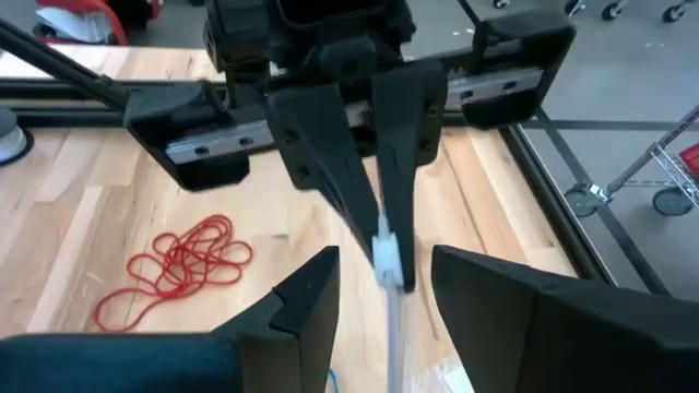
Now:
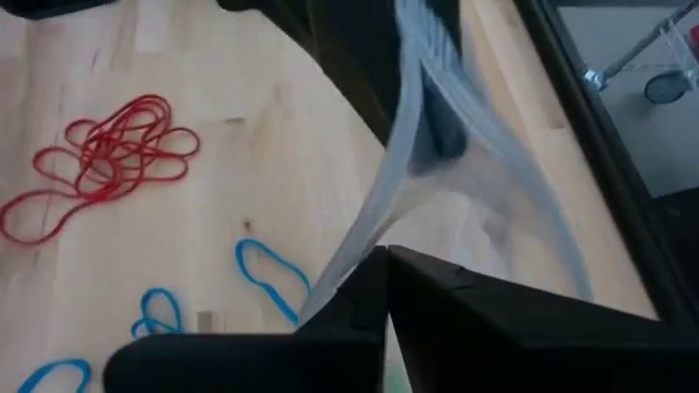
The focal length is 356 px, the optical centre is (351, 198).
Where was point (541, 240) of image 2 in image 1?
hidden
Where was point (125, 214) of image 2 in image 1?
[189, 310]
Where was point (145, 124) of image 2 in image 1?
[212, 238]
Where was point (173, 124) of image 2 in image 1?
[232, 239]
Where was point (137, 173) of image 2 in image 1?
[202, 277]
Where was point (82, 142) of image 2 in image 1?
[165, 250]
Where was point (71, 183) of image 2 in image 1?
[152, 283]
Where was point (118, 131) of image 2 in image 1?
[192, 243]
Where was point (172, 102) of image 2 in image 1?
[233, 220]
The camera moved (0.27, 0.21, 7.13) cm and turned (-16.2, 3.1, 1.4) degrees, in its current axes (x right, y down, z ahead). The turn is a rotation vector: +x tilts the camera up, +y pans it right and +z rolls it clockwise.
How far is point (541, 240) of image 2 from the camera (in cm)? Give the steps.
Match in image 1: hidden, so can't triangulate
Estimated depth ≈ 30.2 cm
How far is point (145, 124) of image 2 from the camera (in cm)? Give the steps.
Match in image 1: (212, 238)
Lens distortion: small
Corrected for the turn = (212, 238) rotated by (16.2, -3.1, -1.4) degrees = (188, 140)
Disparity in x = 188 − 145 = 43 px
Pixels from centre = 188 − 351 = -163 px
Depth = (focal length × move right − pixels from centre × move ahead) / disparity = (356 × 0.27 − (-163) × 7.13) / 43 = (96.12 − (-1162.19)) / 43 = 1258.31 / 43 = 29.3 cm
